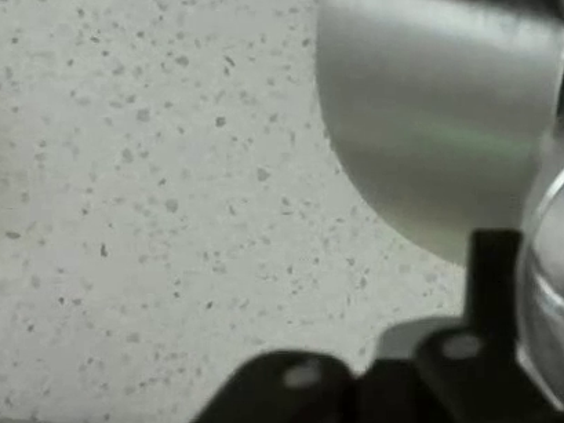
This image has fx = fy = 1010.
1. Where along the depth axis is the counter at 105,256, counting from the camera? (in centimetres) Leave out the unit.
34.6
2. Could you check which is nearer to the camera, the point at 301,178 or the point at 389,22?
point at 389,22
3. is the point at 464,86 more distant from the lens than the point at 331,182
(Y/N)
N
4. what's the real distance the point at 213,332 to the counter at 105,256
(in centimetres) Leave out the unit.
4.6
